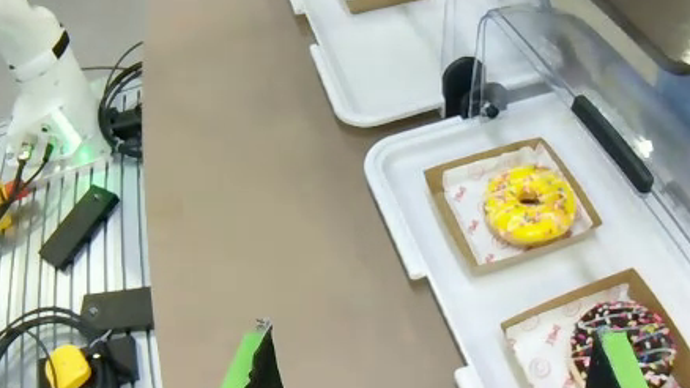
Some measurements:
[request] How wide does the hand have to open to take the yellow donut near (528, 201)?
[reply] 3.6 inches
